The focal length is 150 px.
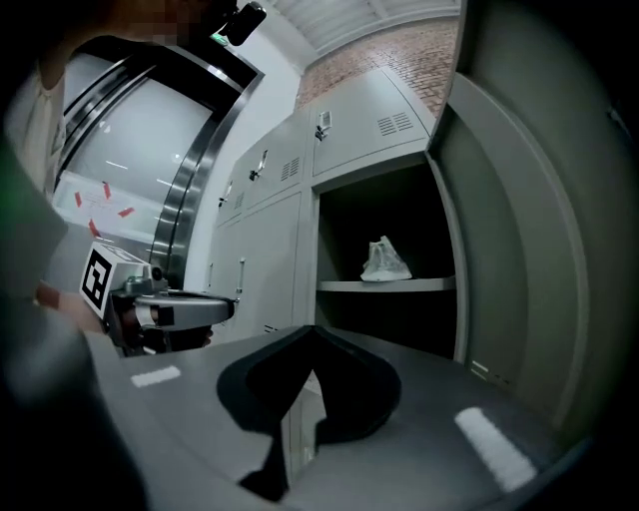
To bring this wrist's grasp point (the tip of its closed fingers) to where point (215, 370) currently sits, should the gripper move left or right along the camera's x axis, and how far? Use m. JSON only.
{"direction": "left", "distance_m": 0.031}

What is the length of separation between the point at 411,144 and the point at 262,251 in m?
0.412

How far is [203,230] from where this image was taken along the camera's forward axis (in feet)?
2.092

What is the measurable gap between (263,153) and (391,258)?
633 millimetres

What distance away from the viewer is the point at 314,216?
324 mm

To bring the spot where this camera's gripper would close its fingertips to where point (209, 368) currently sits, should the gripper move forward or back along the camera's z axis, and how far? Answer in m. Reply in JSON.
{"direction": "back", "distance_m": 0.066}

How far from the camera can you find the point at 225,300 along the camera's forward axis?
0.151 metres

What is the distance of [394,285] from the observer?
23.7cm

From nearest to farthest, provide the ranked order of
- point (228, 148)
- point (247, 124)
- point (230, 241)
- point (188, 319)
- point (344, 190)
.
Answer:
point (188, 319) < point (344, 190) < point (230, 241) < point (228, 148) < point (247, 124)

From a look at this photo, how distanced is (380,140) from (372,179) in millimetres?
85

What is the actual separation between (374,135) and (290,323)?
0.432m

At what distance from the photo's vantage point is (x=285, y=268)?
32.4 centimetres

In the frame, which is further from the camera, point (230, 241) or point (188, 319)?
point (230, 241)

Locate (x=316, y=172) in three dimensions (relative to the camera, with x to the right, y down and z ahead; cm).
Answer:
(-0.8, -19.6, 33.5)

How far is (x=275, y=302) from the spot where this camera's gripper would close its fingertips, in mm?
239

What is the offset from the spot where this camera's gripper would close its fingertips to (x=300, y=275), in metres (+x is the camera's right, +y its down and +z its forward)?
(-0.032, -0.009, 0.190)

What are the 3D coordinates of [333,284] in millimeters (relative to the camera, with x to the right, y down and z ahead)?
(29, 62, 294)

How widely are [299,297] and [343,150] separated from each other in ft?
1.102

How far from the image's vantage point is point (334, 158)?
0.311 m

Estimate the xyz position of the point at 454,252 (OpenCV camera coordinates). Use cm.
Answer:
(18.1, -0.2, 16.2)

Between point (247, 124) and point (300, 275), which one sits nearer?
point (300, 275)

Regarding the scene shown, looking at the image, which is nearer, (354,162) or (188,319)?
(188,319)

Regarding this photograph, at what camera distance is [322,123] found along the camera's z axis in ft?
1.207

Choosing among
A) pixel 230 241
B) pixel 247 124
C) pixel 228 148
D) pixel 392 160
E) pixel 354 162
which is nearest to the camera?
pixel 392 160

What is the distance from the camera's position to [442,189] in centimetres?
17.8

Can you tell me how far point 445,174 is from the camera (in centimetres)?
17.1

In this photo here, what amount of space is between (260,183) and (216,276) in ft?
1.339
